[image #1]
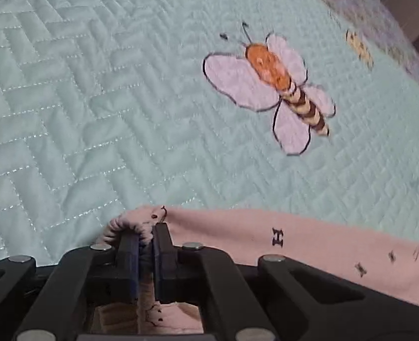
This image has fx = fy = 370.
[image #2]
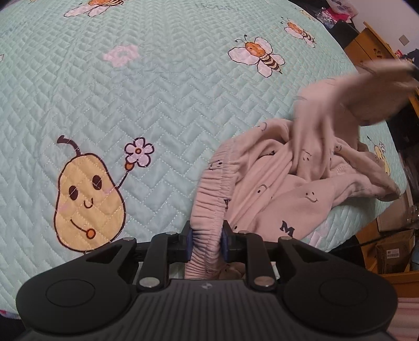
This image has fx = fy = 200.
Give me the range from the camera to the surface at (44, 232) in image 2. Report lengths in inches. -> 5.0 in from the camera.
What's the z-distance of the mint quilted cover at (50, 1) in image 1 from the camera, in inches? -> Approximately 8.4 in.
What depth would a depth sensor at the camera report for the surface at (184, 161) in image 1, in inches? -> About 8.2 in from the camera.
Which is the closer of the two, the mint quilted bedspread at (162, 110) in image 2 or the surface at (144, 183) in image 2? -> The surface at (144, 183) in image 2, it seems.
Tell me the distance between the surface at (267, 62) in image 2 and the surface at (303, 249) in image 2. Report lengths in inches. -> The distance is about 12.9 in.
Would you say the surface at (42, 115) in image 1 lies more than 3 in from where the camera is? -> Yes.
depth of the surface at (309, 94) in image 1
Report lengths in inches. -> That's 14.0 in.
